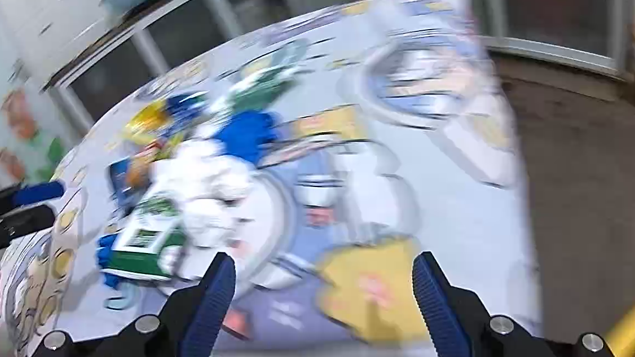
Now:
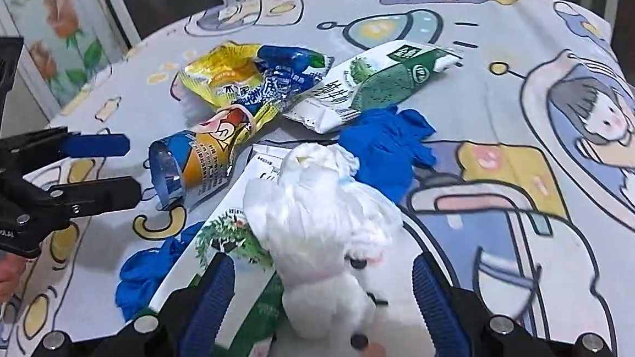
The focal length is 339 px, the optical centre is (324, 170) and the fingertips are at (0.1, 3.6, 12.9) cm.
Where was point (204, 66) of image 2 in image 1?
[137, 122]
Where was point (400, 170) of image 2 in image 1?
[250, 144]
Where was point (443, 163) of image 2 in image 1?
[286, 135]
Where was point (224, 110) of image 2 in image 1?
[151, 144]
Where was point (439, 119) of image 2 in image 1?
[287, 111]
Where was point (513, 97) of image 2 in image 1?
[346, 78]
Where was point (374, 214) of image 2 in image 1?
[227, 169]
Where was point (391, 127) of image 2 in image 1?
[246, 122]
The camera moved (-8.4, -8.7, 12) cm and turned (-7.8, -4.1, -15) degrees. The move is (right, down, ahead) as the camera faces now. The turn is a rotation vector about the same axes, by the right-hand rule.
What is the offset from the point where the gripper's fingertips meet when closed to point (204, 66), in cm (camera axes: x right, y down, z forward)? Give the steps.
In image 1: (137, 122)
Lens distortion: too large to triangulate
Depth by eye ≈ 29.7 cm
Right of the camera ≈ -11.3 cm
Down from the camera ≈ -9.8 cm
Offset = (right, down, depth) − fingertips = (-11.3, -9.8, 29.7) − (0.1, 3.6, 12.9) = (-11.4, -13.4, 16.8) cm
Between the fingers? no
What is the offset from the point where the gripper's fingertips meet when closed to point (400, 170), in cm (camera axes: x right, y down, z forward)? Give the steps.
In image 1: (250, 144)
Lens distortion: small
Corrected for the turn = (250, 144) rotated by (7.8, 4.1, 15) degrees = (289, 82)
Disparity in x = 289 − 400 = -111 px
Pixels from centre = 289 − 324 = -35 px
Depth = (focal length × move right − pixels from centre × move ahead) / disparity = (339 × (-8.4) − (-35) × 12) / (-111) = (-2847.6 − (-420)) / (-111) = -2427.6 / (-111) = 21.9 cm
Right of the camera = (x − centre x) × depth / focal length = (400 − 324) × 21.9 / 339 = 4.9 cm
Down from the camera = (y − centre y) × depth / focal length = (170 − 170) × 21.9 / 339 = 0.0 cm
Offset = (right, down, depth) − fingertips = (4.9, 0.0, 21.9) − (0.1, 3.6, 12.9) = (4.8, -3.6, 9.0) cm
Between the fingers? no
